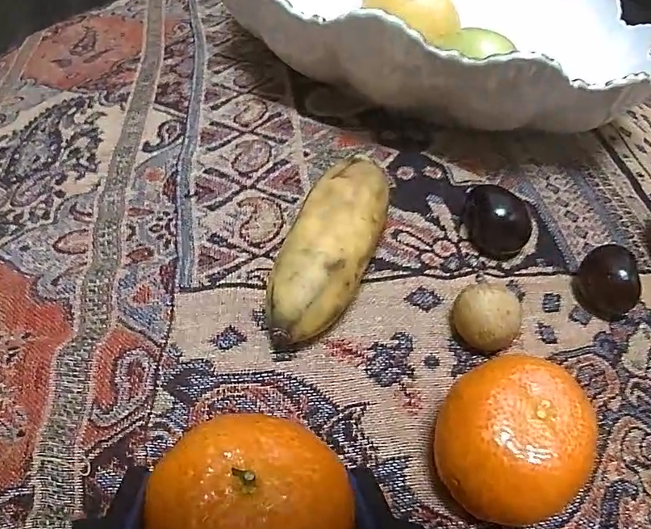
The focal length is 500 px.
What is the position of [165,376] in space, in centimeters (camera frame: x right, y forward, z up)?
(-4.9, 14.5, -3.4)

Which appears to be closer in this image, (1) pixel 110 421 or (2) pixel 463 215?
(1) pixel 110 421

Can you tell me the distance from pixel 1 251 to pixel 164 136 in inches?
3.87

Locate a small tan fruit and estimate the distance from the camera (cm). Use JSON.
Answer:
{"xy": [486, 316], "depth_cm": 15.2}

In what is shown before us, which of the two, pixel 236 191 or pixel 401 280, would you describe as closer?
pixel 401 280

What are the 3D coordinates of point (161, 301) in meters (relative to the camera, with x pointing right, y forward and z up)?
(-0.056, 0.164, -0.012)

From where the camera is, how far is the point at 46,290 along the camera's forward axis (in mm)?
162

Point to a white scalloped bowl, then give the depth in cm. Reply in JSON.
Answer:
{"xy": [489, 88], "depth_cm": 19.4}

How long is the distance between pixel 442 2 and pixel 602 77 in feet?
0.37

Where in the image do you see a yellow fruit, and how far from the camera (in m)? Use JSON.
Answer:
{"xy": [412, 1], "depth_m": 0.250}

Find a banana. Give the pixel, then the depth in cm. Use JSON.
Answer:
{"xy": [329, 249], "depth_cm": 15.6}

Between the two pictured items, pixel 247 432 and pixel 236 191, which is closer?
pixel 247 432

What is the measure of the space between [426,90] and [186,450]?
180 millimetres

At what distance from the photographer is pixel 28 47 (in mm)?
328

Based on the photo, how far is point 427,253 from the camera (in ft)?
0.63

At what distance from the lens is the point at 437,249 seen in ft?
0.64

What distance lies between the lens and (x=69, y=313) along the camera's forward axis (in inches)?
6.18

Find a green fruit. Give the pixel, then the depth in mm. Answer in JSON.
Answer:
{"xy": [485, 41], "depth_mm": 228}

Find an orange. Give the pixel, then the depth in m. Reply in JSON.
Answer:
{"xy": [248, 514], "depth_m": 0.080}

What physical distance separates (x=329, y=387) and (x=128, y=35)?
314 millimetres

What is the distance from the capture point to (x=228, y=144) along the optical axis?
0.23 meters

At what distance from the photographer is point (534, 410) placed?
110mm

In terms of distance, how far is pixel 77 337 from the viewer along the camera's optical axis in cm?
15.1
